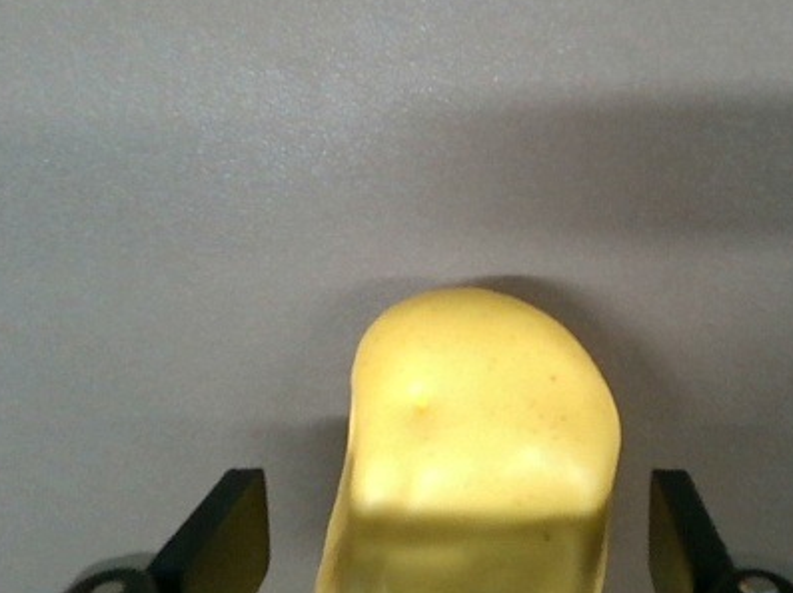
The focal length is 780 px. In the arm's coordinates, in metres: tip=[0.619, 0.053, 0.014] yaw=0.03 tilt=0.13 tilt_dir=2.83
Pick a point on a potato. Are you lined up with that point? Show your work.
Potato: pixel (468, 500)
Where the gripper would land: (458, 530)
Gap right in the image ≈ 0.009 m
Gap up in the image ≈ 0.021 m
Image right, in the arm's axes = (cos(yaw), sin(yaw)) = (cos(0.03), sin(0.03)) = (1.000, 0.030)
Image up, in the arm's axes = (-sin(yaw), cos(yaw)) = (-0.030, 1.000)
Move = gap right × image right + gap up × image up = 0.009 × (1.000, 0.030) + 0.021 × (-0.030, 1.000) = (0.008, 0.021) m
New position = tip + move = (0.619, 0.053) + (0.008, 0.021) = (0.627, 0.074) m
Length of the move = √(0.008² + 0.021²) = 0.022 m
Lined up (within 0.02 m)? 0.022 ≥ 0.02, so no
